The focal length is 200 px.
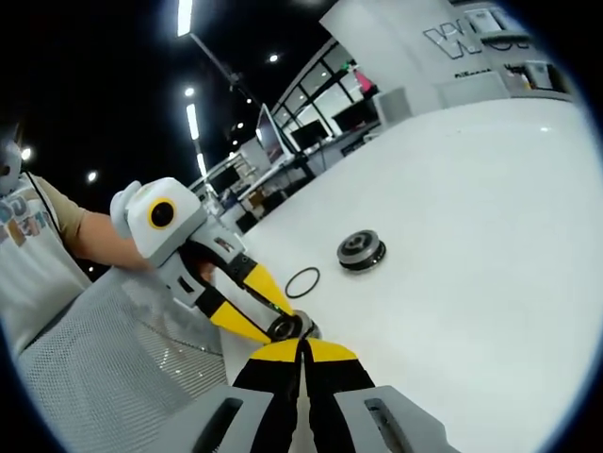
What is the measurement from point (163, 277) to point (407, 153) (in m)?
0.484

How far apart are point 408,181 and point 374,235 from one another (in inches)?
6.06

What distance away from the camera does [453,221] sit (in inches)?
5.68

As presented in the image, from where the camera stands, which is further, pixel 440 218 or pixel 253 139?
pixel 253 139

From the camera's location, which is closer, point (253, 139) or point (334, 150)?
point (334, 150)

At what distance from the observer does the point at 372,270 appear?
0.164m

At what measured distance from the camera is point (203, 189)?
173.68 inches

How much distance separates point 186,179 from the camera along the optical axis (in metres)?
4.177

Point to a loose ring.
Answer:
[301, 281]

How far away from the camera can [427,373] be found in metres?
0.071

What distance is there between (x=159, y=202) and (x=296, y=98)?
451.2 centimetres

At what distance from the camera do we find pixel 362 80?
1.708 meters

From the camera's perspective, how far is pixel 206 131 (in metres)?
3.162

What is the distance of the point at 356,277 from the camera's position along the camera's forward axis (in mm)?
169

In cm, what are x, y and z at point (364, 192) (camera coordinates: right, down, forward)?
(10.2, -7.9, 32.2)

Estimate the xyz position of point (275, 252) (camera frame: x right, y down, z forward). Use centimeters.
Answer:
(-4.7, 2.1, 32.7)

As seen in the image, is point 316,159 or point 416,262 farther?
point 316,159

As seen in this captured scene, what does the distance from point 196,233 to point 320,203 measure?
11.02 inches
